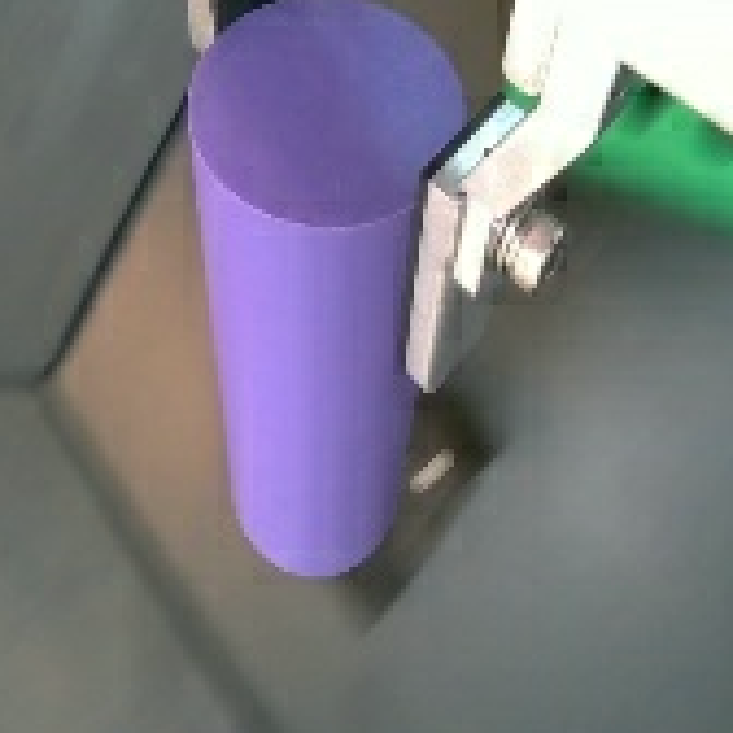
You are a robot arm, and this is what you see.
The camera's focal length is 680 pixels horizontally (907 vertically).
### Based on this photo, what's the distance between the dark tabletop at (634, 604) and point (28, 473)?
Between the dark tabletop at (634, 604) and point (28, 473), the distance is 42.9 cm.

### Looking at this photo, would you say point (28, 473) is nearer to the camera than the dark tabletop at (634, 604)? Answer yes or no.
No

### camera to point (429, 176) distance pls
In this image, the depth of point (429, 176) is roughly 10.3 cm.

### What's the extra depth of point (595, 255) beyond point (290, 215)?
From the viewpoint, point (595, 255) is farther than point (290, 215) by approximately 28.8 cm.

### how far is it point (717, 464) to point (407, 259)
The estimated distance from point (407, 259) to point (717, 464) is 32.0 cm.

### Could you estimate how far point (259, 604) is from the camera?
The photo places point (259, 604) at a depth of 47.3 cm.

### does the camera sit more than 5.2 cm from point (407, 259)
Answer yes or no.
Yes

